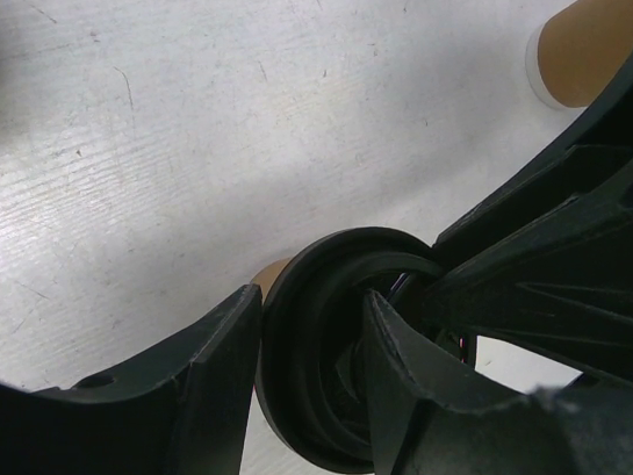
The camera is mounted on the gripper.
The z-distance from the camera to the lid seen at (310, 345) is 14.0 centimeters.
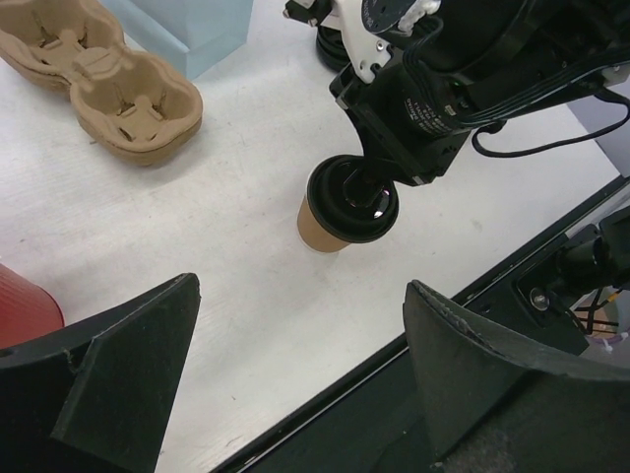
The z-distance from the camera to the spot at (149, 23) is 42.1 centimeters.
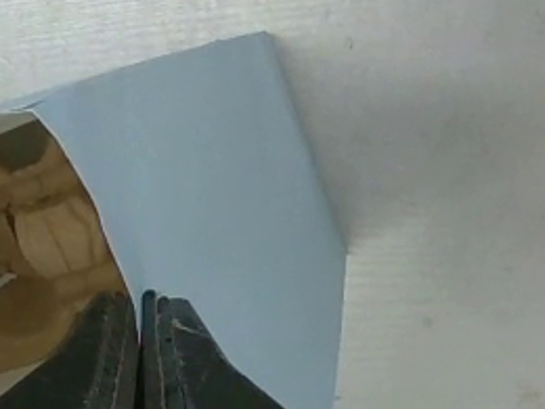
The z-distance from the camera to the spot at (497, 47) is 36.5 centimeters.
